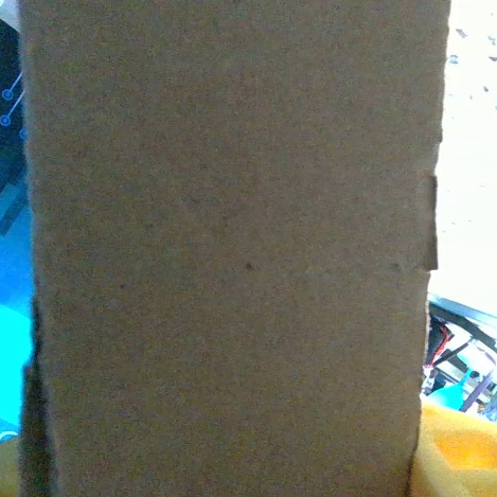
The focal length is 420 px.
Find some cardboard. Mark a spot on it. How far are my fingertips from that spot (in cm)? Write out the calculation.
Where the fingertips would meet: at (263, 412), depth ~ 9.3 cm
Cardboard: at (232, 154), depth ~ 5.2 cm
Ahead = object depth - fingertip depth = 5.2 - 9.3 = -4.1 cm
Right of the fingertips ~ -0.4 cm
Down from the fingertips ~ -4.8 cm
Total distance = sqrt(ahead**2 + right**2 + down**2) = sqrt((-4.1)**2 + (-0.4)**2 + (-4.8)**2) = 6.3 cm
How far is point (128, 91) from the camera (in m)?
0.049
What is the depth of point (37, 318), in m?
0.051
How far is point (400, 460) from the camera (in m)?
0.062
